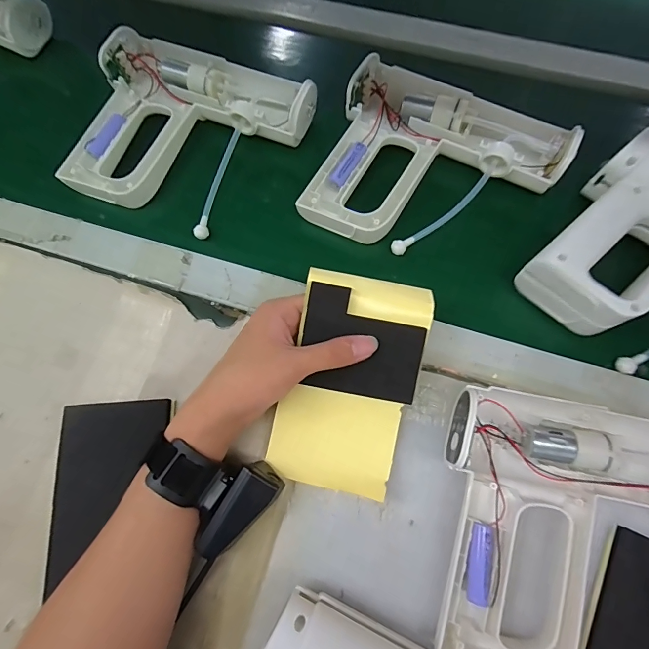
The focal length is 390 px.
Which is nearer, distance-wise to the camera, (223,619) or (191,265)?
(223,619)

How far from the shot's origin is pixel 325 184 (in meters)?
0.378

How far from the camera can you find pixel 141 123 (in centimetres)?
41.3

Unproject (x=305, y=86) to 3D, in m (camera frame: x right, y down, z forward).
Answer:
(-0.018, -0.230, 0.381)

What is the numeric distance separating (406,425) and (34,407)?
331mm

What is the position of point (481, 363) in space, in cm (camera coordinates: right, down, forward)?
(13.7, 3.4, 34.4)

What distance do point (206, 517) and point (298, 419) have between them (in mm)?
95

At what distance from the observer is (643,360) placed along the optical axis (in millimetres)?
329

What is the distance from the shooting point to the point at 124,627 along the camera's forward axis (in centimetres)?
25.1

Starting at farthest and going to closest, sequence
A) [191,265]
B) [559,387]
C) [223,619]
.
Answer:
[191,265] → [559,387] → [223,619]

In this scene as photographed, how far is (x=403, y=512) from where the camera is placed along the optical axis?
1.038 feet

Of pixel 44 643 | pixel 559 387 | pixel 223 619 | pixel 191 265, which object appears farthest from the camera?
pixel 191 265

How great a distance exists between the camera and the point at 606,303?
297 millimetres

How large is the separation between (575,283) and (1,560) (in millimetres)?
503

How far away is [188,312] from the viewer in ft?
1.201

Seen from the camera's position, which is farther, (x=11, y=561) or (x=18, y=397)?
(x=18, y=397)

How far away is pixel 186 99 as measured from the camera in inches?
16.10

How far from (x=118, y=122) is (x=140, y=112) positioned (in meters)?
0.024

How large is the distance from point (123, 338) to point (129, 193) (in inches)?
5.60

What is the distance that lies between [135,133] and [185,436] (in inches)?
12.89

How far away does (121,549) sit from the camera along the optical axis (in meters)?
0.260

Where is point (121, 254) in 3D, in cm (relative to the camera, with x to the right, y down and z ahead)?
(-20.4, -7.1, 39.7)

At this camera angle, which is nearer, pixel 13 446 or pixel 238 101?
pixel 13 446
